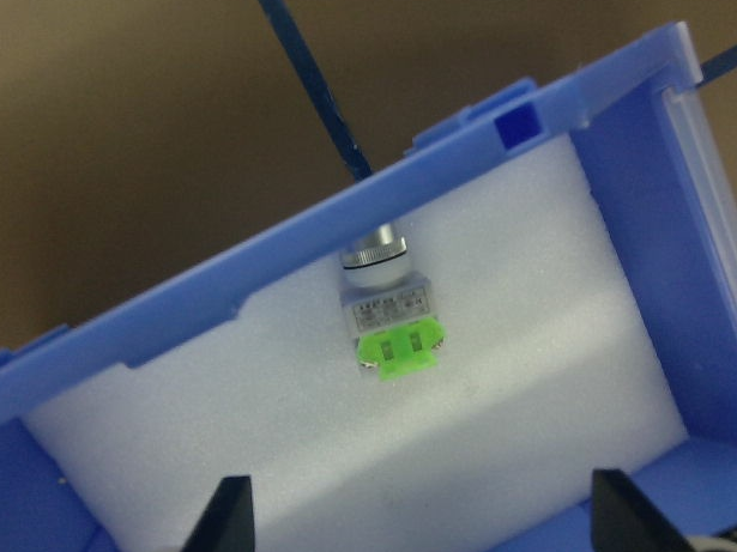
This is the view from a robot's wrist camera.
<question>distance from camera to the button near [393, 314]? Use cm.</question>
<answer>Around 25.5 centimeters.</answer>
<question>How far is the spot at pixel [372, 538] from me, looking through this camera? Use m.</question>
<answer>Estimated at 0.287 meters.</answer>
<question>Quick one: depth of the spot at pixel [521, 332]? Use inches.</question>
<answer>I'd estimate 10.9 inches.</answer>
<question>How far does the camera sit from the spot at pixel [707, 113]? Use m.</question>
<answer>Looks like 0.272 meters.</answer>
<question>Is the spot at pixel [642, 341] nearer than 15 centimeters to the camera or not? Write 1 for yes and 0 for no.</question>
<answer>0</answer>
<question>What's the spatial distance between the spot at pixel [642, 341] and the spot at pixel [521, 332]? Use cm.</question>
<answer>It comes to 6.5 centimeters.</answer>
